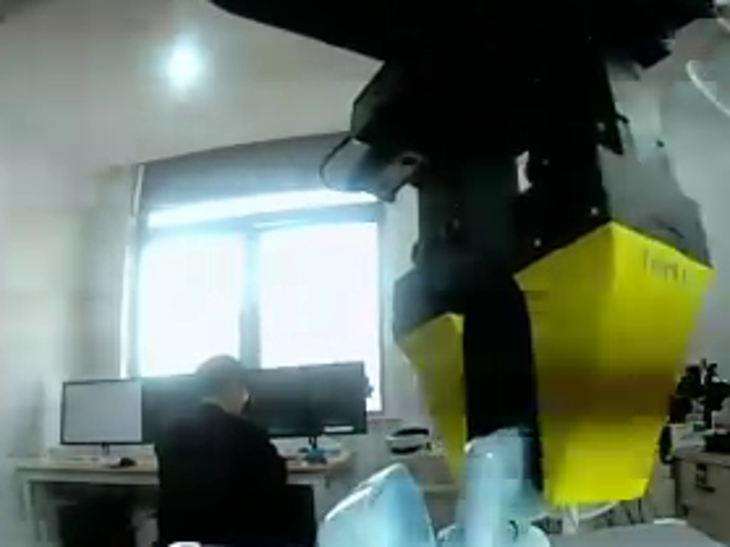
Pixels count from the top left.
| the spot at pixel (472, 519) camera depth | 0.085 m |
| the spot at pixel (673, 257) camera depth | 0.066 m |
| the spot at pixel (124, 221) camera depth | 3.214 m |
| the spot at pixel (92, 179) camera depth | 3.268 m |
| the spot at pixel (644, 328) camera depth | 0.066 m |
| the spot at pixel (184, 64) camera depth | 2.413 m |
